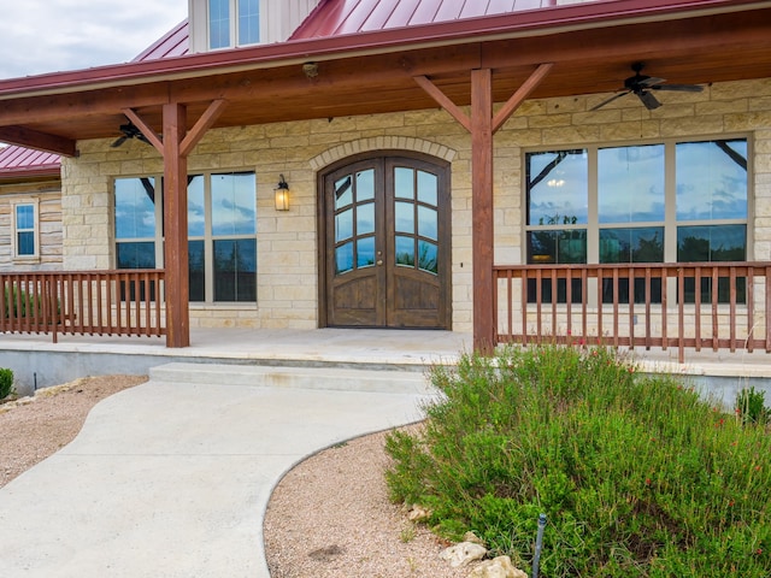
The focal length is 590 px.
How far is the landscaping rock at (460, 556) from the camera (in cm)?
231.4
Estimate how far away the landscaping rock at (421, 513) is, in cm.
266.2
